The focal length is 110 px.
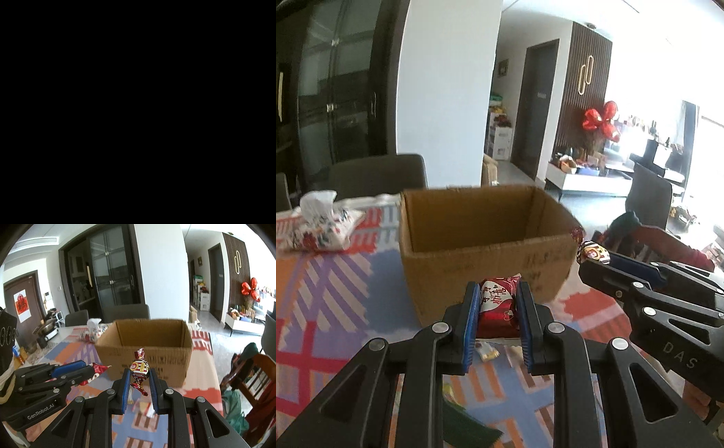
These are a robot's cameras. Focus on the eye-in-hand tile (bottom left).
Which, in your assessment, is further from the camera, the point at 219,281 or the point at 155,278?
the point at 219,281

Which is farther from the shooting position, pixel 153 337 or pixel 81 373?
pixel 153 337

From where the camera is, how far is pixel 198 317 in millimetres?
2571

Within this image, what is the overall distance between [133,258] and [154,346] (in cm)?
138.1

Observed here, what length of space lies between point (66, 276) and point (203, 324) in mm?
3181

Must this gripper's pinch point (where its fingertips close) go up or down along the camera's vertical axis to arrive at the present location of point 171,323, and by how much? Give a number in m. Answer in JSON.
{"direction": "up", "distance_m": 0.095}

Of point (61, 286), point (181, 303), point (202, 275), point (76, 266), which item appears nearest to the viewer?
point (181, 303)

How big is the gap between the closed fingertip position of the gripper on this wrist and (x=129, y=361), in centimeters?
12.1

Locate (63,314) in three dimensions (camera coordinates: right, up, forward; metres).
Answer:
(-1.658, 0.620, 1.836)

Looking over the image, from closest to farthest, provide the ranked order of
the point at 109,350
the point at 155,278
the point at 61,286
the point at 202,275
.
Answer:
the point at 109,350 → the point at 155,278 → the point at 61,286 → the point at 202,275

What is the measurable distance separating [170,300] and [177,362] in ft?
4.16

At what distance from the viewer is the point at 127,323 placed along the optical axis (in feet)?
1.17

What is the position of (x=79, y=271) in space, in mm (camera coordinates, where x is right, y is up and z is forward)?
(-1603, 1895, 2004)

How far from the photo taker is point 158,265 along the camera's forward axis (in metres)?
1.05

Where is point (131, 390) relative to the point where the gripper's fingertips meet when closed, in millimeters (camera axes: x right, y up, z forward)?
(-24, -107, 168)

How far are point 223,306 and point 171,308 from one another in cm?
169.2

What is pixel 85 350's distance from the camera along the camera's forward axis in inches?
20.13

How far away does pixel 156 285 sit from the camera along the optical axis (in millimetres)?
1213

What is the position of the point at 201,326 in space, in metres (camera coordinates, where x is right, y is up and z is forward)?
(1.406, 0.380, 2.126)

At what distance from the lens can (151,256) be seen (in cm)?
99.9

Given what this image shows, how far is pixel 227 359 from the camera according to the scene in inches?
46.34

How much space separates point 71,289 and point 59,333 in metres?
1.42

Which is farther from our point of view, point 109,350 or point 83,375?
point 109,350

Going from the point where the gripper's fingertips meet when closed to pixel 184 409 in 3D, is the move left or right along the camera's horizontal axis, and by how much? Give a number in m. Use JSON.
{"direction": "right", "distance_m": 0.028}

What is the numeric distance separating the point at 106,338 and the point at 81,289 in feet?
10.06

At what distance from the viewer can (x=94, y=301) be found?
2.49 m

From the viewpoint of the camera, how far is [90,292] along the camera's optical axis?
2.92m
